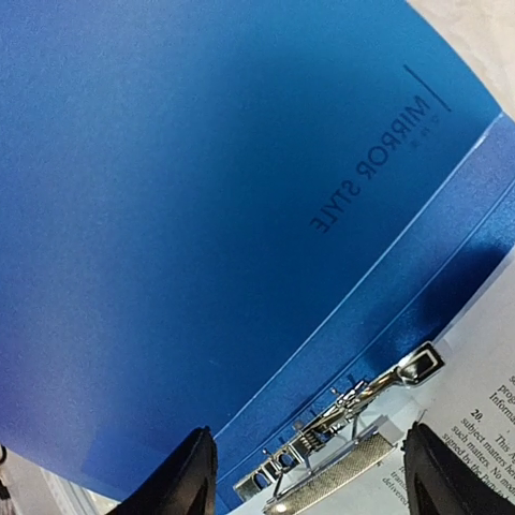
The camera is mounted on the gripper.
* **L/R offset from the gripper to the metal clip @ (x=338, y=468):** 1.2 centimetres right
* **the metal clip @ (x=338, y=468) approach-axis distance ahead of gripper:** 2.0 centimetres
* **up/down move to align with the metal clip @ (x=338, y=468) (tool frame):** 4.5 centimetres down
